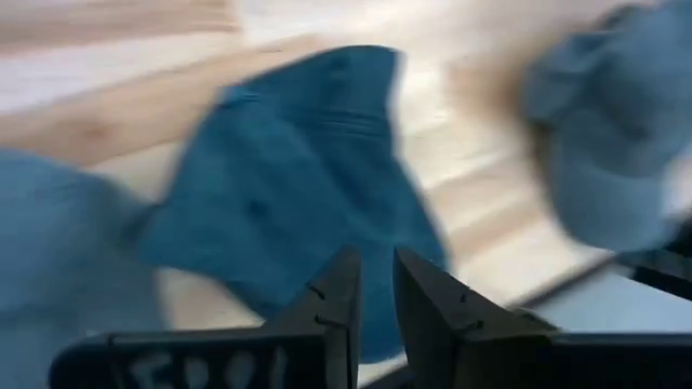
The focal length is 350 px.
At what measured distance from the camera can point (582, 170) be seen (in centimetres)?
31.2

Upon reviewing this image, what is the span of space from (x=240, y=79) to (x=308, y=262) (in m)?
0.134

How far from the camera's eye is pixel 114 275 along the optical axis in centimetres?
21.8

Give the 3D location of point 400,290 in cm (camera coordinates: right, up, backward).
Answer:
(1.4, -2.5, -9.3)

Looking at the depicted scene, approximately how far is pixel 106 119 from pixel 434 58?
24.0 centimetres

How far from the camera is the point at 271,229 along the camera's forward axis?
218mm

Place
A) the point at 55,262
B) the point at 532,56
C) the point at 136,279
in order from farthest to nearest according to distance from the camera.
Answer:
the point at 532,56 > the point at 136,279 > the point at 55,262

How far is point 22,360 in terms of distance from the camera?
7.39 inches

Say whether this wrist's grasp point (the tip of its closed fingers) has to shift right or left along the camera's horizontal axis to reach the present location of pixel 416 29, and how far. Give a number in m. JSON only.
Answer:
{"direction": "right", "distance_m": 0.043}

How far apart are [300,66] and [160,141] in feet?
0.348

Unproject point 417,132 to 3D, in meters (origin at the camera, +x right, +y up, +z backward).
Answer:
(0.057, 0.054, -0.291)

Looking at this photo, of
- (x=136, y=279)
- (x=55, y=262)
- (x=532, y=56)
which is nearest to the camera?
(x=55, y=262)

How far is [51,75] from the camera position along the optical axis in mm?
208

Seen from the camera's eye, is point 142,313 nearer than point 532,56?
Yes

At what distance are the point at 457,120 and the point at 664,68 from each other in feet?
0.458

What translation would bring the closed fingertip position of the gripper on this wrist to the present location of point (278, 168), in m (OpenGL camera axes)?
(-0.054, 0.037, -0.108)

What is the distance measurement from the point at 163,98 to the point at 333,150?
117mm

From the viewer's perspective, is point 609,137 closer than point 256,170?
No

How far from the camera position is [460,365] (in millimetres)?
59

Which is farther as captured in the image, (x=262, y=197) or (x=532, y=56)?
(x=532, y=56)

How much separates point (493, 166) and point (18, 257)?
0.338m

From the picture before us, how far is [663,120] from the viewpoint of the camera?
0.844 ft

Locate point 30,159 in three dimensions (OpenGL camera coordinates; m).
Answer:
(-0.165, 0.020, -0.180)

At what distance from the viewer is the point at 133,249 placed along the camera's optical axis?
8.90 inches

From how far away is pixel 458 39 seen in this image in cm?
28.5

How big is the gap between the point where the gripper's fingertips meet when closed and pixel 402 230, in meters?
0.154

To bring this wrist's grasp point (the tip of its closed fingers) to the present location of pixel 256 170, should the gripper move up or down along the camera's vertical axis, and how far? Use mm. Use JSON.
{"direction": "up", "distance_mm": 36}
